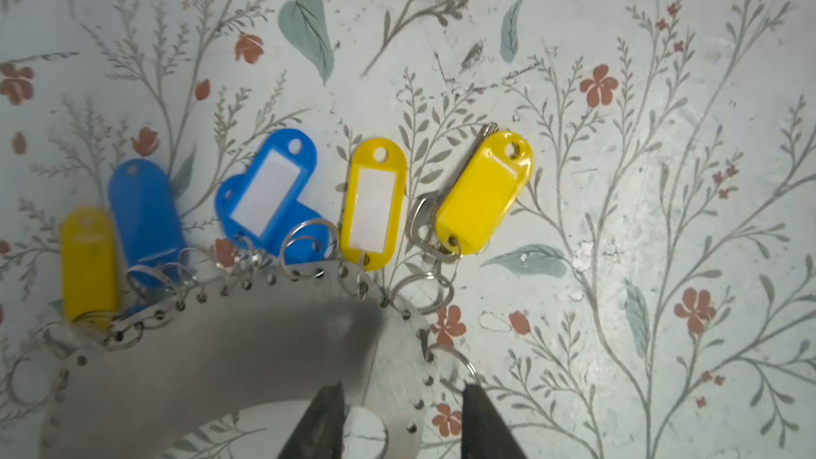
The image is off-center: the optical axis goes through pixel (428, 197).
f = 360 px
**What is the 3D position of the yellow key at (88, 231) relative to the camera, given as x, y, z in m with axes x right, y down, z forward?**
(-0.128, 0.013, 0.149)

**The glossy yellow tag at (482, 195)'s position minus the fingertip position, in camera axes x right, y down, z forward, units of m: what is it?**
(0.032, -0.052, 0.044)

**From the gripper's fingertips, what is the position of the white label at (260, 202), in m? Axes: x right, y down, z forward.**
(-0.055, -0.049, 0.051)

